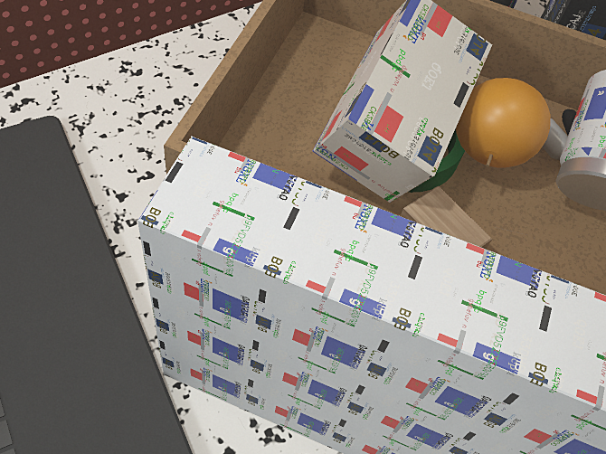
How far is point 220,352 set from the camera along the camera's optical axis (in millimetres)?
399

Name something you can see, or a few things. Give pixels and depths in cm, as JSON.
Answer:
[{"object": "box", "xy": [404, 99], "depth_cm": 49.4}]

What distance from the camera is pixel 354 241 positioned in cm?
31.4

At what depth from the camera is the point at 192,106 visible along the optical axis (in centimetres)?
50.3

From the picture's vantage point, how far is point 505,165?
1.795 ft

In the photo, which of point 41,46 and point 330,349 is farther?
point 41,46

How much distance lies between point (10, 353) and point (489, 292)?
0.316m

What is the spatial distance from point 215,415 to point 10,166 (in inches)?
9.79

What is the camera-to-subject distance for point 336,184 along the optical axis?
56.9 cm

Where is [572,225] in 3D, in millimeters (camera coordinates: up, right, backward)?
(1, 217, -573)

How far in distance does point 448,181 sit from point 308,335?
287 millimetres

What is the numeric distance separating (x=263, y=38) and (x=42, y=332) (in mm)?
290

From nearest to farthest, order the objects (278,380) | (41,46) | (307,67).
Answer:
1. (278,380)
2. (307,67)
3. (41,46)

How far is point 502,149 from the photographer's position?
52.8 centimetres

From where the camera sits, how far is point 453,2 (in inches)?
23.70

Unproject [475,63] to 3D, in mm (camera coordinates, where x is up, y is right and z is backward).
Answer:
(122, 128, -528)

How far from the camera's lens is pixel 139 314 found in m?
0.495
